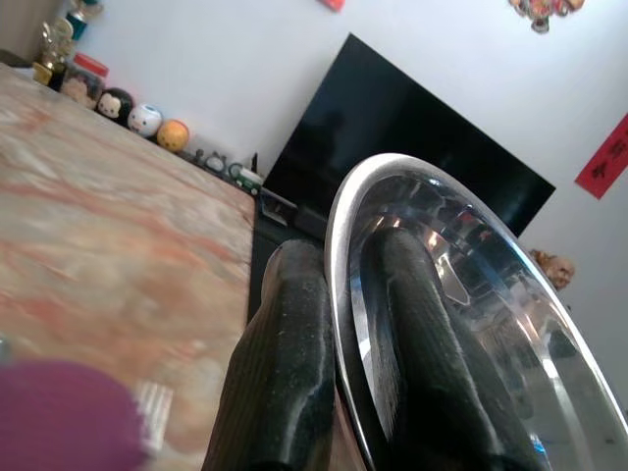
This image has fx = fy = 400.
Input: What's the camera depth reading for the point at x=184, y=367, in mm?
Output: 332 mm
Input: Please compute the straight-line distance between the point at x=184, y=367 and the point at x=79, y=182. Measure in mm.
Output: 327 mm
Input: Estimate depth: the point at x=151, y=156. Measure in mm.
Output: 766 mm
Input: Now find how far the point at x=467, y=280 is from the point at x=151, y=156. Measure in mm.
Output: 723 mm
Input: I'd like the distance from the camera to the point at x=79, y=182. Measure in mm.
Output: 516 mm
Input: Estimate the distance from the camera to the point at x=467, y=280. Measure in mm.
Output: 183 mm
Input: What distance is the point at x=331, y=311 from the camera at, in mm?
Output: 72 mm
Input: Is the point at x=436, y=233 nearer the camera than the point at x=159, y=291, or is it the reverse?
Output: The point at x=436, y=233
